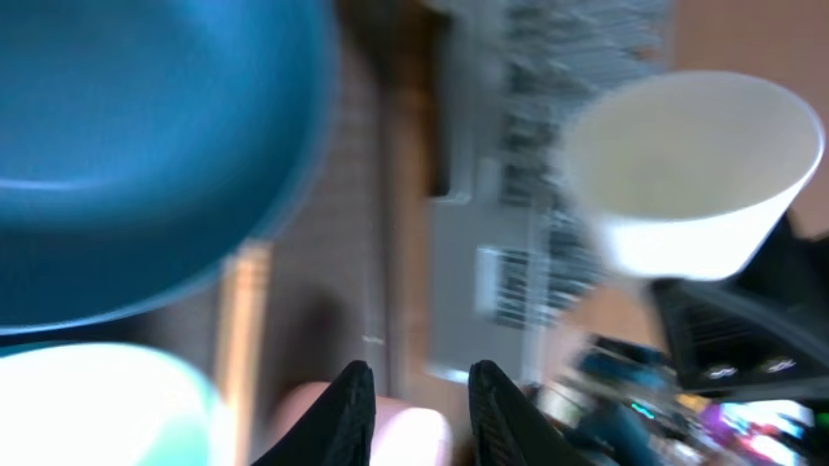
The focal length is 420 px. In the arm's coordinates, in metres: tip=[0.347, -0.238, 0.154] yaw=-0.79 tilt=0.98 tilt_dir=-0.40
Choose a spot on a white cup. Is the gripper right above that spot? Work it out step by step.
White cup: at (689, 154)
Spot straight below the gripper: (185, 298)
Gap right in the image ≈ 0.102 m
Gap up in the image ≈ 0.055 m
Image right, in the arm's axes = (cos(yaw), sin(yaw)) = (cos(-0.79), sin(-0.79)) = (0.704, -0.710)
Image up, in the arm's axes = (-sin(yaw), cos(yaw)) = (0.710, 0.704)
Move = gap right · image right + gap up · image up = 0.102 · (0.704, -0.710) + 0.055 · (0.710, 0.704) = (0.111, -0.034) m
Target = tip + move = (0.347, -0.238) + (0.111, -0.034) = (0.458, -0.272) m
Length of the move = √(0.111² + (-0.034)²) = 0.116 m
Lined up (within 0.02 m)? 0.116 ≥ 0.02, so no
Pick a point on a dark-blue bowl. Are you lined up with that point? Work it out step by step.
Dark-blue bowl: at (169, 95)
Spot straight below the gripper: (185, 298)
Gap right in the image ≈ 0.019 m (measured in the arm's xy plane; from this camera angle, the point appears left of the landing spot)
Gap up in the image ≈ 0.083 m
Image right, in the arm's axes = (cos(yaw), sin(yaw)) = (cos(-0.79), sin(-0.79)) = (0.704, -0.710)
Image up, in the arm's axes = (-sin(yaw), cos(yaw)) = (0.710, 0.704)
Move = gap right · image right + gap up · image up = 0.019 · (0.704, -0.710) + 0.083 · (0.710, 0.704) = (0.072, 0.045) m
Target = tip + move = (0.347, -0.238) + (0.072, 0.045) = (0.419, -0.193) m
Length of the move = √(0.072² + 0.045²) = 0.085 m
Lined up (within 0.02 m)? 0.085 ≥ 0.02, so no
